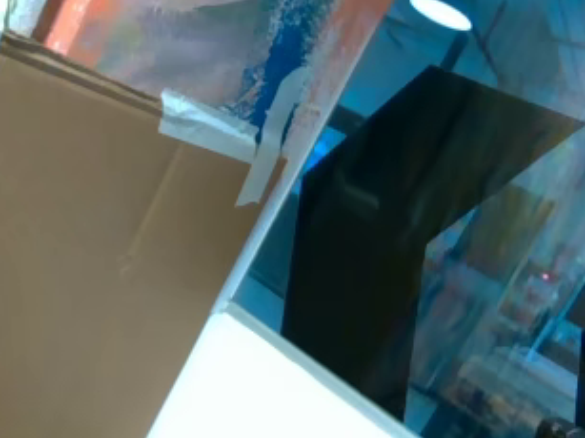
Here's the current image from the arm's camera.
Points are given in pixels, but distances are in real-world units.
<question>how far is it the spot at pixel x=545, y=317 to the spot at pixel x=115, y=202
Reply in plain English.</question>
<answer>I'd say 50.3 cm.</answer>
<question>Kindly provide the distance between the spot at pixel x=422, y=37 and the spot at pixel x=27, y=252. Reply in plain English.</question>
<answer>Looks like 58.3 cm.</answer>
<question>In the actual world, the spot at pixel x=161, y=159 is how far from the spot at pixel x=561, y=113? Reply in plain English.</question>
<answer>Estimated: 46.9 cm.</answer>
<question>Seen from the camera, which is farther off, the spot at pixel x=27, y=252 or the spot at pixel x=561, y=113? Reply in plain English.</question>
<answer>The spot at pixel x=561, y=113, by depth.</answer>
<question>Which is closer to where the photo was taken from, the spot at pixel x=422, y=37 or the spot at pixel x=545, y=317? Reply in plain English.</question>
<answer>the spot at pixel x=545, y=317</answer>
